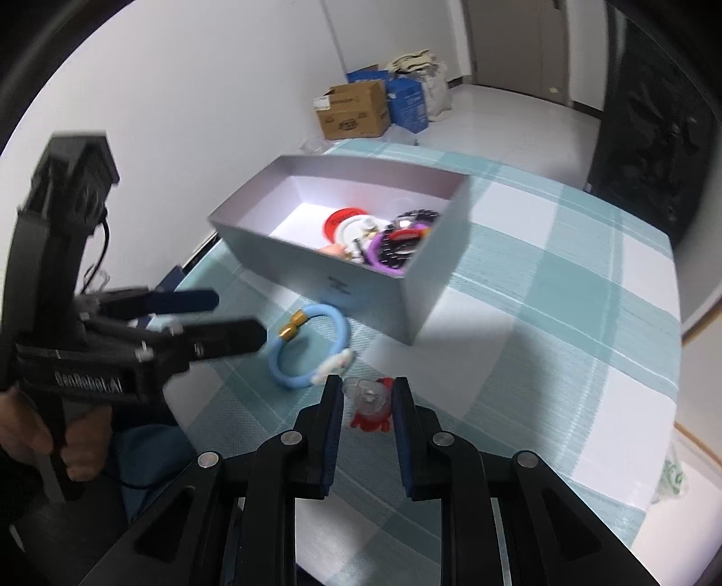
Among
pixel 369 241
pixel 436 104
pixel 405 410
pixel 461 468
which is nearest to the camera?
pixel 461 468

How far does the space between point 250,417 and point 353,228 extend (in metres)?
0.162

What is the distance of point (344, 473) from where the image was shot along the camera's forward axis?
0.429 ft

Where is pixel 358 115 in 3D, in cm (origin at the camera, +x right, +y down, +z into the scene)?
(-3.9, -77.5, 89.8)

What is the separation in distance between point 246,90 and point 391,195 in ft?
3.317

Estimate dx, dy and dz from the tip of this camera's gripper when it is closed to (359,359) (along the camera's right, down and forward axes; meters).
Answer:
(-0.007, -0.008, 0.038)

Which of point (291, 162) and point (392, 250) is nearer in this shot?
point (392, 250)

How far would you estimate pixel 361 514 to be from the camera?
11.7 centimetres

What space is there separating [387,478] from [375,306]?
0.301 feet

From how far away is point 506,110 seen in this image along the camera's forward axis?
4.142 ft

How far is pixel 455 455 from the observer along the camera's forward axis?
0.227 ft

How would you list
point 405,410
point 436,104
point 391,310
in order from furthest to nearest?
point 436,104 > point 391,310 > point 405,410

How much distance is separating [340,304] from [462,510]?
0.139 metres

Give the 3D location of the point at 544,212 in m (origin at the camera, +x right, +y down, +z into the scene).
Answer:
(0.158, -0.090, 0.203)

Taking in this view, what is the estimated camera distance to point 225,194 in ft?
2.977

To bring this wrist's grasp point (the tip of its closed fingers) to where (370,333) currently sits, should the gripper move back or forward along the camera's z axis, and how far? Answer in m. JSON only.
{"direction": "forward", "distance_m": 0.046}

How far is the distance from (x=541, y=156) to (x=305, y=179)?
123.1cm

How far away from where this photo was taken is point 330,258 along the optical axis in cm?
13.1

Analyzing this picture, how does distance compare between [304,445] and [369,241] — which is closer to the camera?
[304,445]

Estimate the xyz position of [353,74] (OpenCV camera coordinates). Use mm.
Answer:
(-73, -1121, 954)

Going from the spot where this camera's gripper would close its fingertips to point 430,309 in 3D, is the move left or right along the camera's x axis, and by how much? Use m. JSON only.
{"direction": "right", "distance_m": 0.037}

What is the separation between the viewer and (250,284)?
224 millimetres

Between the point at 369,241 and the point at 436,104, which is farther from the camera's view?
the point at 436,104

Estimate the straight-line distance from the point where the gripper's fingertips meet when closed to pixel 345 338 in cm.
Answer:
4.8

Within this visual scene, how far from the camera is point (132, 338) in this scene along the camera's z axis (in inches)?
3.15

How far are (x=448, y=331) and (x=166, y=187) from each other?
40.41 inches

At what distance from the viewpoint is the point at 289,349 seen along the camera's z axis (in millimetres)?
182
